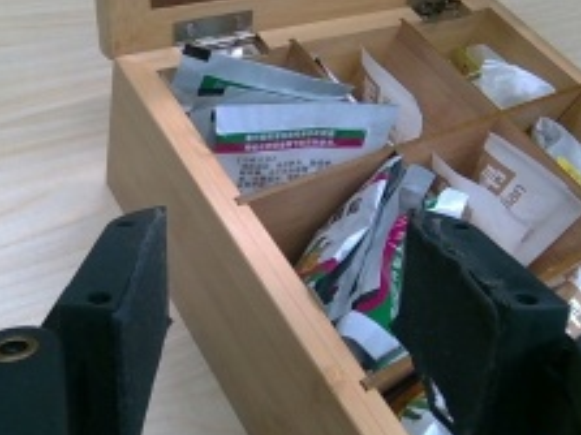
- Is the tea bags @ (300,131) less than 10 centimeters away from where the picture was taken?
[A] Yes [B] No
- [B]
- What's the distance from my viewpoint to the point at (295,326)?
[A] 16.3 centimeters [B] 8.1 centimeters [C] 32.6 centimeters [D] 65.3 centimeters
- [A]
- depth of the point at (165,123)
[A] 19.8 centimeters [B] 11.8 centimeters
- [A]
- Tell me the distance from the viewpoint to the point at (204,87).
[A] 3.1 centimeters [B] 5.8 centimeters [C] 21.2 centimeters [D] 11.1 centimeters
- [C]
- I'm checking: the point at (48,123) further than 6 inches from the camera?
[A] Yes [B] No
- [A]
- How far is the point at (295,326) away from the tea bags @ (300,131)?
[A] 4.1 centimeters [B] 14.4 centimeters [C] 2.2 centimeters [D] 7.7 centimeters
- [D]
